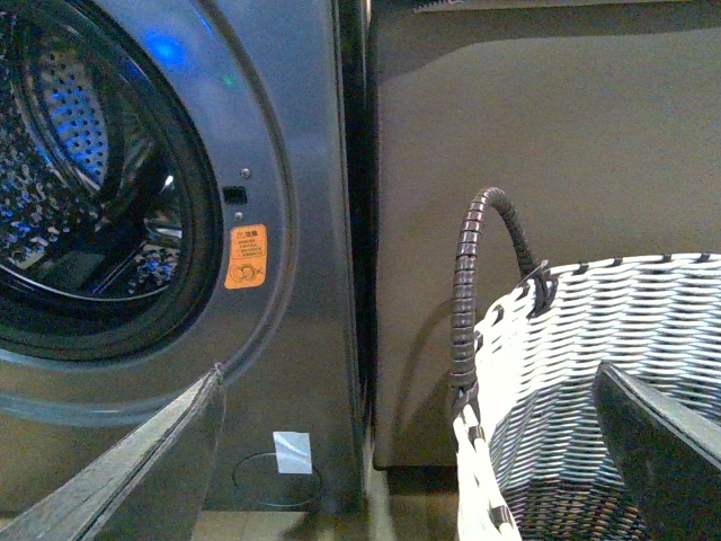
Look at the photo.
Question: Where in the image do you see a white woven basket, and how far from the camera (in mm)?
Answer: (586, 327), 367 mm

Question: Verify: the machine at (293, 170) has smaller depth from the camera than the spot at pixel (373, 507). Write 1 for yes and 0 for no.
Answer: 1

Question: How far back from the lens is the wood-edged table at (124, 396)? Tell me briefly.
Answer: I can't spot any wood-edged table.

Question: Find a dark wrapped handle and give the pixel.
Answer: (464, 282)

